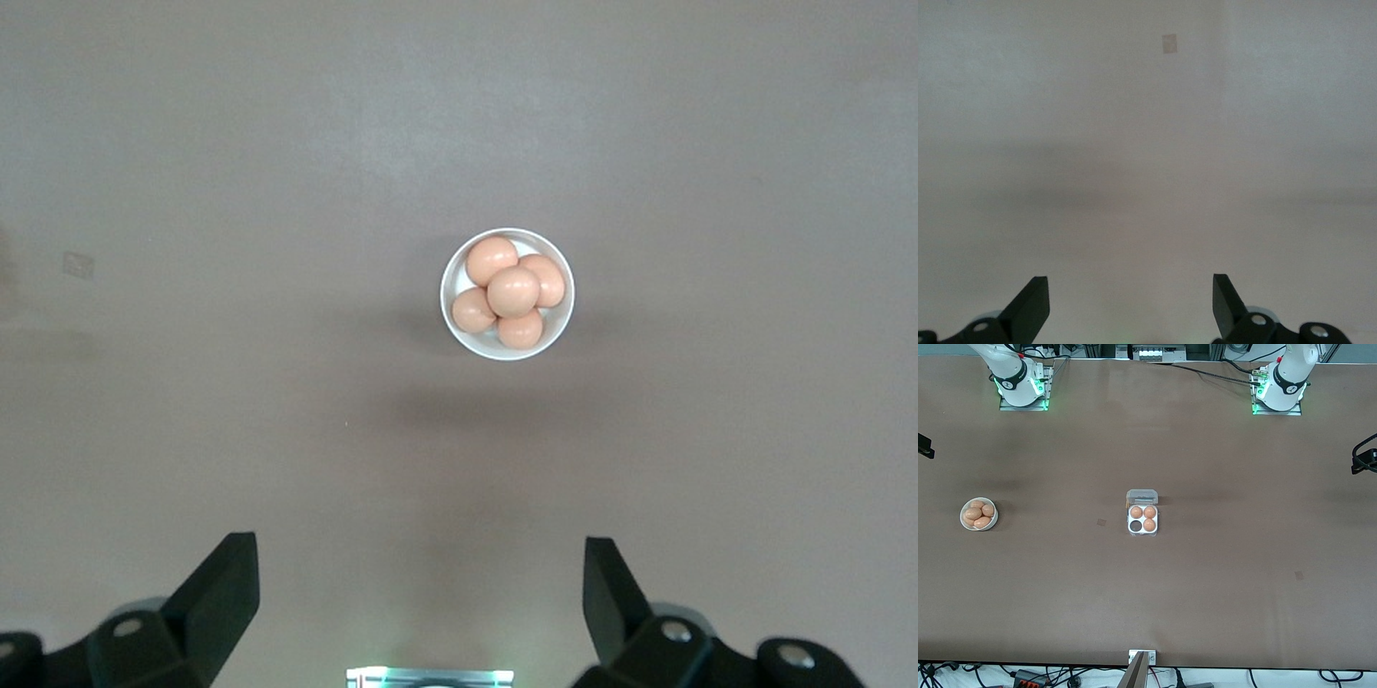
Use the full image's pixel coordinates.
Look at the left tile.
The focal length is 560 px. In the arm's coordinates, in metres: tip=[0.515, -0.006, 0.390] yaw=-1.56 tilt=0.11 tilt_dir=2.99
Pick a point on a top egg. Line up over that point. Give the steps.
Top egg: pixel (512, 292)
Going straight down, the gripper lands at: (453, 326)
Offset right in the picture ~ 0.051 m
Offset up in the picture ~ 0.034 m
Picture right, in the arm's axes = (cos(yaw), sin(yaw)) = (cos(-1.56), sin(-1.56)) = (0.011, -1.000)
Picture up, in the arm's axes = (-sin(yaw), cos(yaw)) = (1.000, 0.011)
Move = offset right * picture right + offset up * picture up = 0.051 * (0.011, -1.000) + 0.034 * (1.000, 0.011) = (0.035, -0.051) m
Target = tip + move = (0.515, -0.006) + (0.035, -0.051) = (0.550, -0.057) m
Distance to move = sqrt(0.035**2 + (-0.051)**2) = 0.062 m
Lined up to begin with (within 0.02 m)? 0.062 >= 0.02, so no
